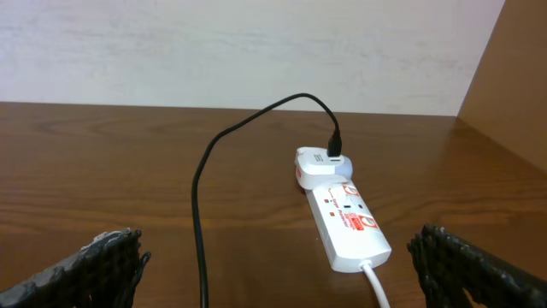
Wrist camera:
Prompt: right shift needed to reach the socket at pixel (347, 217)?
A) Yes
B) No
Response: A)

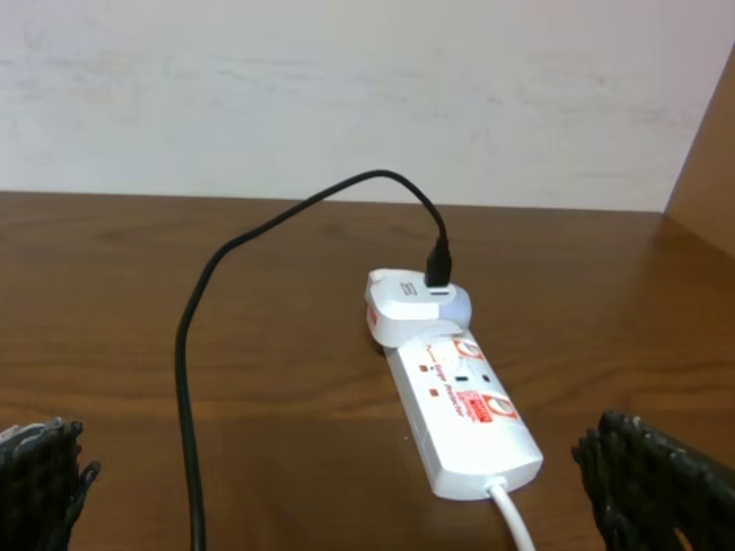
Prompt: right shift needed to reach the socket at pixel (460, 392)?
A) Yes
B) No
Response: A)

